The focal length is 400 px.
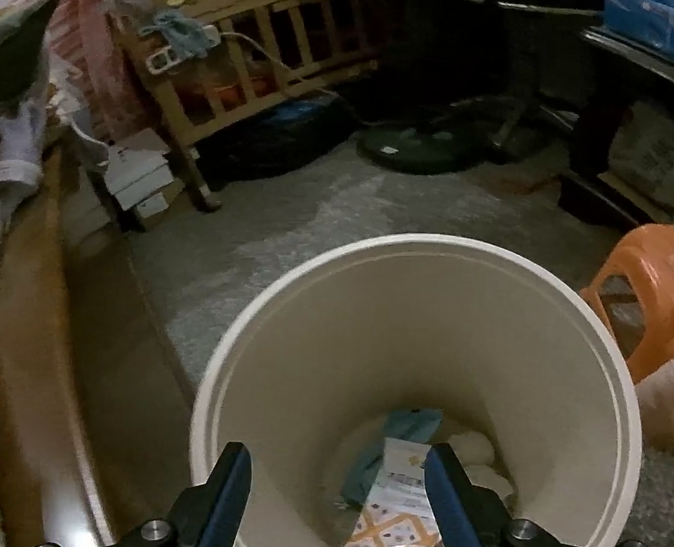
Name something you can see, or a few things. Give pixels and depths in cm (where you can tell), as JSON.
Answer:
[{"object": "packet", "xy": [396, 529]}, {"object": "orange stool", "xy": [663, 288], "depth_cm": 42.1}, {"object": "white bin", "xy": [613, 384], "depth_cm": 19.2}]

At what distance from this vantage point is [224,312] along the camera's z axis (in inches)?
30.58

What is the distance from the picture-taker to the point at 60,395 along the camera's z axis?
151 millimetres

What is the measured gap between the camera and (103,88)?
1120 millimetres

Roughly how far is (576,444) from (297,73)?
101.9 cm

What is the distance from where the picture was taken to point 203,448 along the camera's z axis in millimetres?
198

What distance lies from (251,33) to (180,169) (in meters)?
0.404

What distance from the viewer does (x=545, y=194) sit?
86.9 centimetres

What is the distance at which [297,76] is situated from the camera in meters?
0.964

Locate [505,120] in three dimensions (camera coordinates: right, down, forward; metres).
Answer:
(0.483, -0.469, 1.035)

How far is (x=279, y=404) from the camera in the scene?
11.38 inches

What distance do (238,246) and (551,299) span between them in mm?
765

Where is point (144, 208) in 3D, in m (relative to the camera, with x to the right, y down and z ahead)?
(-0.523, -0.199, 1.003)

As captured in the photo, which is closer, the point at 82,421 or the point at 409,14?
the point at 82,421

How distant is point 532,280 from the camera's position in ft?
0.827

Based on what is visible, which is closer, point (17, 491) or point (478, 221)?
point (17, 491)

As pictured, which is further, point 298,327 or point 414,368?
point 414,368

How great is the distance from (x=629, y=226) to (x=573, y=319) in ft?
2.085
